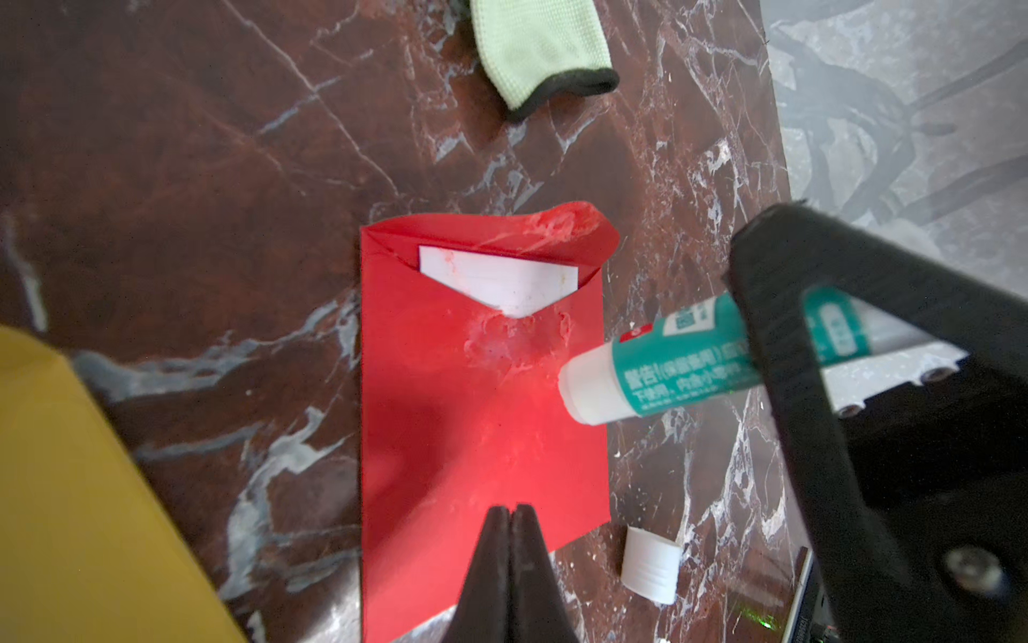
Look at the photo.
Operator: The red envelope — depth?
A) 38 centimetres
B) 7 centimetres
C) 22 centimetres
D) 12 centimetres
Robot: D
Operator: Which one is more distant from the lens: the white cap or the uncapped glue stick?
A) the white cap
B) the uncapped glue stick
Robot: A
